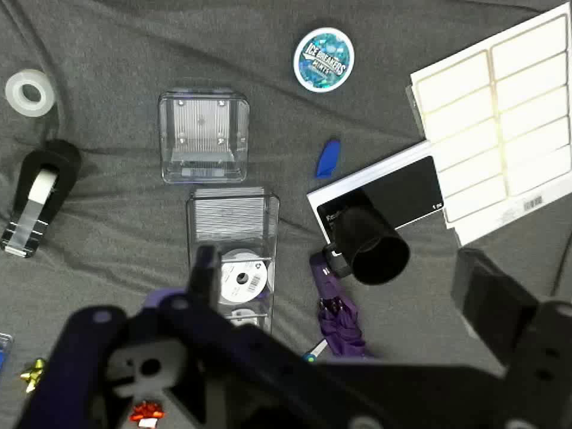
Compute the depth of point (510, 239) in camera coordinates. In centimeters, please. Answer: 81.0 cm.
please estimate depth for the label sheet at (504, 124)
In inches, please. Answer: 27.0 in.
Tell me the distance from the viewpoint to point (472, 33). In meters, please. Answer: 0.604 m.
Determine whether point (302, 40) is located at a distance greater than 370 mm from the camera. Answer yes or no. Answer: Yes.
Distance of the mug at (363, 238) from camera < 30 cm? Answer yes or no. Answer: No.
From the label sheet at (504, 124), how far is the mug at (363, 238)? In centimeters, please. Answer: 29.6 cm.
